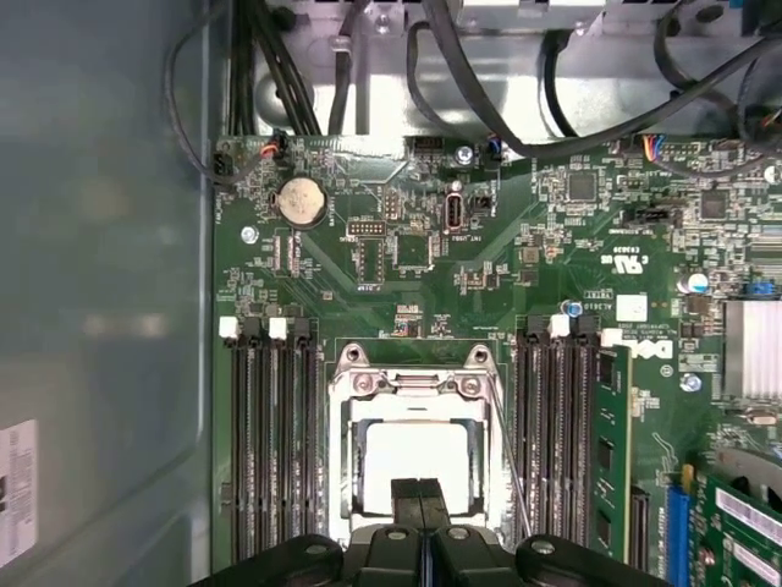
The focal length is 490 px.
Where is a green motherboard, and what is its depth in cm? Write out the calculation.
Pixel: (590, 268)
Edge pixels: (214, 351), (722, 360)
Apparent span = √((722 − 214)² + (360 − 351)²) = 508 px
Actual span ≈ 22.4 cm
Depth = focal length × actual span / apparent span = 490 × 22.4 / 508 = 21.6 cm
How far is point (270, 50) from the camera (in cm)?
22.2
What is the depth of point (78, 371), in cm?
12.8
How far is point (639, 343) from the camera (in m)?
0.212
